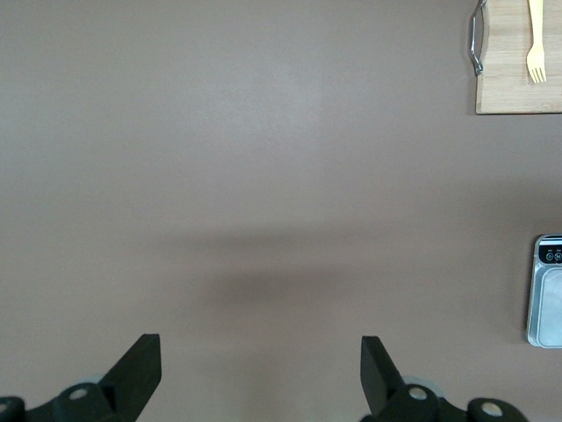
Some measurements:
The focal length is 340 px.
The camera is 56.2 centimeters above the work surface.
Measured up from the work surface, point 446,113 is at 0.0 centimeters.
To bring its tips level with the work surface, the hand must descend 41.0 centimeters.
